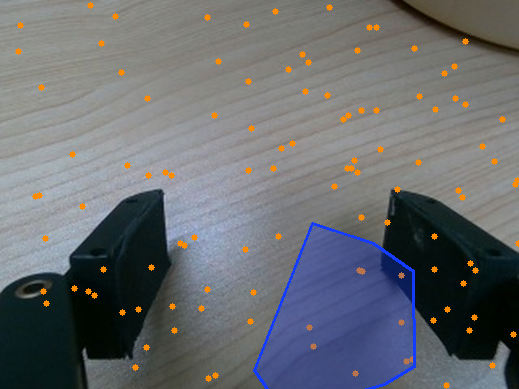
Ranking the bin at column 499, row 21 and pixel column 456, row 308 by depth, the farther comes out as the bin at column 499, row 21.
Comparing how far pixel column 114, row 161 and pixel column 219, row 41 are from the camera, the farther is pixel column 219, row 41.
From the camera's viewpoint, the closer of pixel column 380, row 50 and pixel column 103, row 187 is pixel column 103, row 187.
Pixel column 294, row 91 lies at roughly 16.4 cm from the camera.
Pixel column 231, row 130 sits 15.1 cm from the camera.
